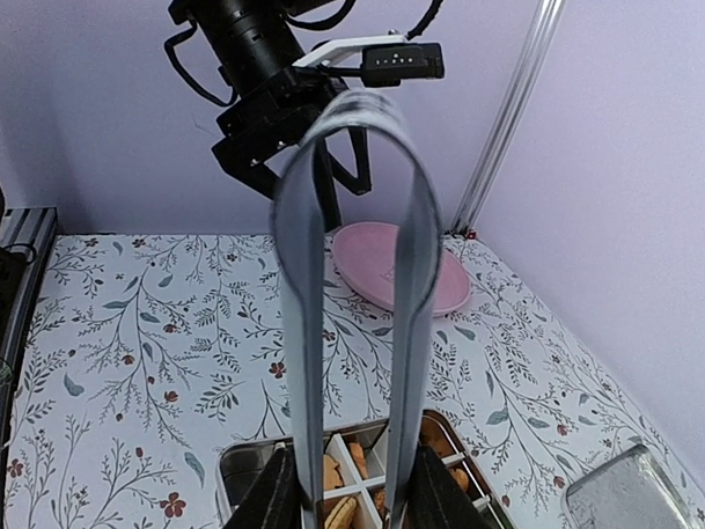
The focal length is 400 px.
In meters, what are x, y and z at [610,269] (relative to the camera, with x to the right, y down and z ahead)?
(0.393, 0.008, 0.512)

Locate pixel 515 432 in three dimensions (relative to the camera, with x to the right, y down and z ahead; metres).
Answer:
(0.172, 0.177, 0.365)

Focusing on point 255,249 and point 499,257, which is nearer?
point 255,249

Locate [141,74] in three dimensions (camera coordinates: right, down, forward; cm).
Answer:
(-26.4, -23.8, 40.6)

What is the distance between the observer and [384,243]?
594mm

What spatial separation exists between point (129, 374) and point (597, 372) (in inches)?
23.11

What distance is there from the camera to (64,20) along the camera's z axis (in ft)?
1.046

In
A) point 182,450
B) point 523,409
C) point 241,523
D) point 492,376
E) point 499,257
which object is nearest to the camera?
point 241,523

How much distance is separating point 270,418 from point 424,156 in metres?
0.503

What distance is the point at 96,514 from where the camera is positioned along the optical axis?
19.5cm

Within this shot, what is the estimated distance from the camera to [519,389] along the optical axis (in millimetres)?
422

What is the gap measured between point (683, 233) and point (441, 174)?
0.427 m

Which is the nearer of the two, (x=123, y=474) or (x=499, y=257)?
(x=123, y=474)

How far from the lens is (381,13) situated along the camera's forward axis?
47.2cm

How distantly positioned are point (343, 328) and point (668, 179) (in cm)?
49.1

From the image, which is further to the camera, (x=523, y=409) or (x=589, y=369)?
(x=589, y=369)

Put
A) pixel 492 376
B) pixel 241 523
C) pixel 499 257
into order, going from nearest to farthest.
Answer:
pixel 241 523, pixel 492 376, pixel 499 257

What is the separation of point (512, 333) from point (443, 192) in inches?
12.58

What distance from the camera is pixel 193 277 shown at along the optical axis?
429mm

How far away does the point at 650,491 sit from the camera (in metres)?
0.316

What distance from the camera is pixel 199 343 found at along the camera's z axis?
0.356 m

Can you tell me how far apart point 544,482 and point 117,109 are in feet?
2.134

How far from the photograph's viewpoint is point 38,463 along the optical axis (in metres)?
0.203
